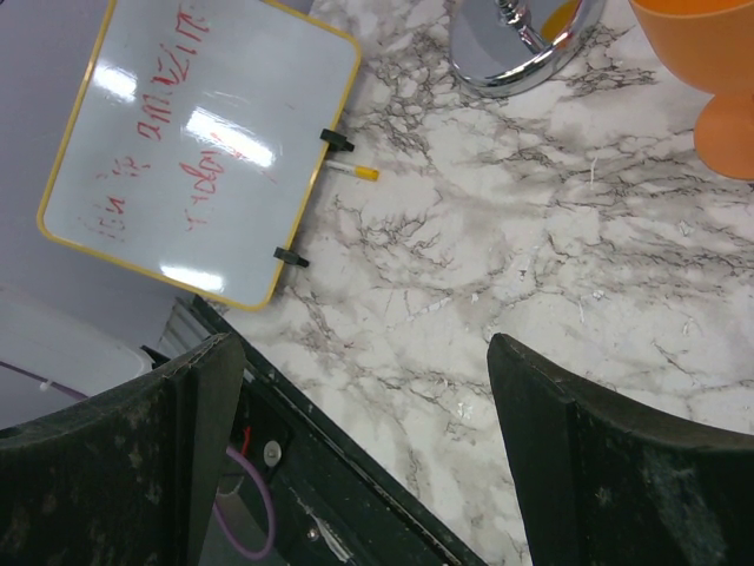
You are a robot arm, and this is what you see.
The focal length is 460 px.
Operator: Camera stays still; the orange cup @ (700,38) moves. Right or left to be horizontally centred?
Robot: left
Operator: The marker @ (359,171) is the goal; which way does the orange cup @ (700,38) move relative to the camera: farther or closer?
Robot: farther
Operator: If the gripper moves to the left, does it get farther from the marker @ (359,171)?
Robot: No.
